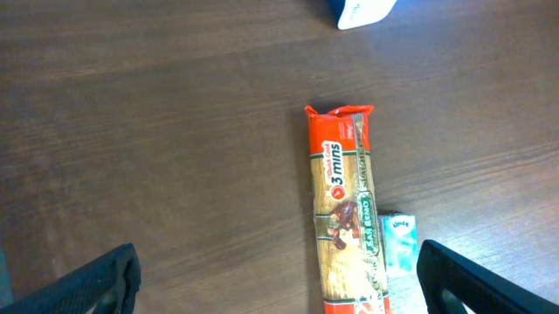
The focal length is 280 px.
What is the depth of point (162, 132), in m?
0.362
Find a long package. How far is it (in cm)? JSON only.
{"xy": [346, 218], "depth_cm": 35.2}
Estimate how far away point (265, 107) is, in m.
0.393
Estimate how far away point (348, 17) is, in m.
0.407
